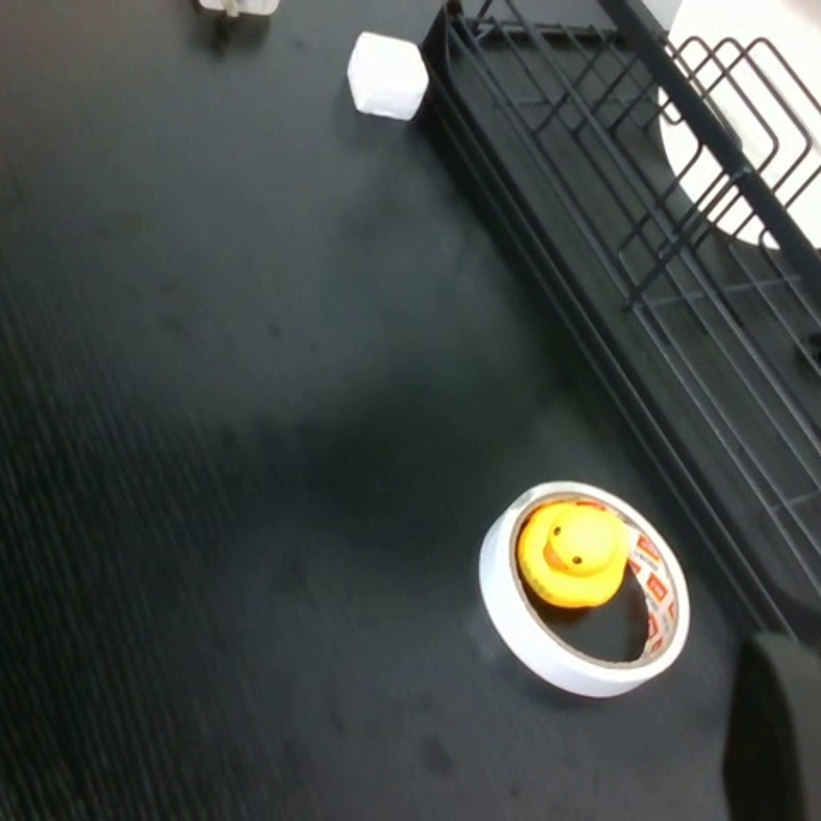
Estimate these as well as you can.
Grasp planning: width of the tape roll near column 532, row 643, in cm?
About 9.2 cm
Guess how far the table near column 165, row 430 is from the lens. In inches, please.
About 16.6 in
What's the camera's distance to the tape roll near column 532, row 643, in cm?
About 42.9 cm
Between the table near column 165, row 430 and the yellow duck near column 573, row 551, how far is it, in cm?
About 17.6 cm
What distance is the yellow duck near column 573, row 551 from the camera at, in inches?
About 17.1 in
